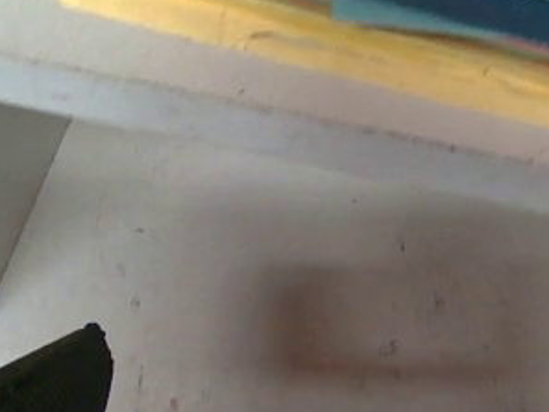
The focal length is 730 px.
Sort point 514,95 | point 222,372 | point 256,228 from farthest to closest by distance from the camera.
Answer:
1. point 256,228
2. point 222,372
3. point 514,95

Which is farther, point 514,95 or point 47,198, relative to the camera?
point 47,198

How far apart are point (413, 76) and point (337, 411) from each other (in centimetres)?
12.7

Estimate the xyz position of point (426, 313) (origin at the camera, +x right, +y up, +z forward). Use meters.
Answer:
(0.046, -0.032, 0.217)

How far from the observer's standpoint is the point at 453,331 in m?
0.21

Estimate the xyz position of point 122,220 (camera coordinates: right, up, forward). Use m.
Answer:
(-0.046, -0.005, 0.232)

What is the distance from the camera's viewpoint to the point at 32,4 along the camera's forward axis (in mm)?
106

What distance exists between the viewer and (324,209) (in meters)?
0.23

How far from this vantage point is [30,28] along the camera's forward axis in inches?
4.11

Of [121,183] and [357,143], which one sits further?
[121,183]

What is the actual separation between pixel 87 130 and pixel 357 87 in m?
0.17

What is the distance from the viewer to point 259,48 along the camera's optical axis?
10.1 centimetres

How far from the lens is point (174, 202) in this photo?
0.24 m

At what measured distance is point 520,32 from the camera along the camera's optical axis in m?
0.09

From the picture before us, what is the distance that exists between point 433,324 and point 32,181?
0.421 feet

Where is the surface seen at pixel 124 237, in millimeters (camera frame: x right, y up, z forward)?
(-45, -10, 229)

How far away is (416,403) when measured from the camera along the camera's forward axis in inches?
7.97

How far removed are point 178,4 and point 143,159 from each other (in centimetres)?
14.6

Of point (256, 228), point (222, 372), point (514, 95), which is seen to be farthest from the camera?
point (256, 228)

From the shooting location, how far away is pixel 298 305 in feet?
0.71

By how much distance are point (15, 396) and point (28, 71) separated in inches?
1.85

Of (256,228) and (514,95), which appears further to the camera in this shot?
(256,228)
